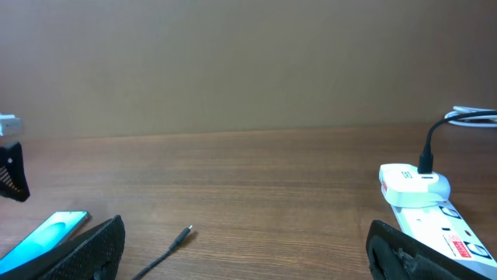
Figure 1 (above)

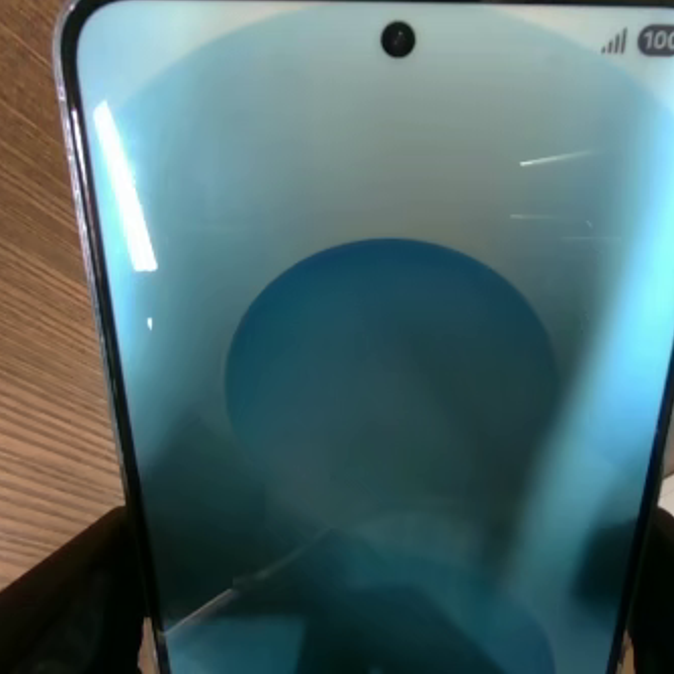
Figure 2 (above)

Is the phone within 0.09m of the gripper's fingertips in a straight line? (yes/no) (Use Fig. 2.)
yes
